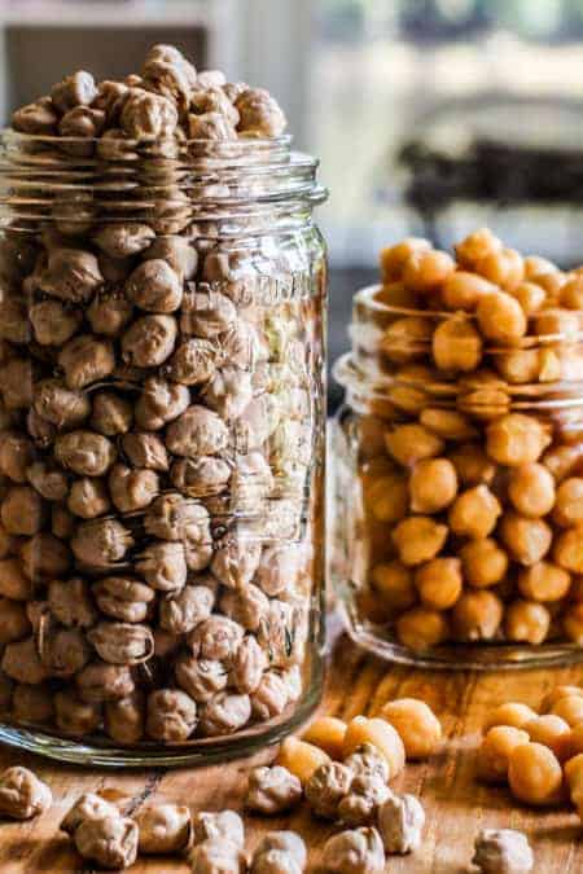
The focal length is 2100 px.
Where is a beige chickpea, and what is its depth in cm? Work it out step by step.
Location: (498, 752)
Edges: (483, 780), (512, 725)
Span in pixels = √((512 − 483)² + (780 − 725)²) = 62 px
Real span ≈ 1.2 cm
Depth = focal length × real span / span in pixels = 2100 × 1.2 / 62 = 40.6 cm
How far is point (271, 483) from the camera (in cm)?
41.7
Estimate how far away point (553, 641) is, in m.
0.46
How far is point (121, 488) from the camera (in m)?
0.40
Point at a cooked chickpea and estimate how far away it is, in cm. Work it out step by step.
Location: (535, 774)
Edges: (522, 743), (547, 804)
Span in pixels = √((547 − 522)² + (804 − 743)²) = 66 px
Real span ≈ 1.2 cm
Depth = focal length × real span / span in pixels = 2100 × 1.2 / 66 = 38.2 cm
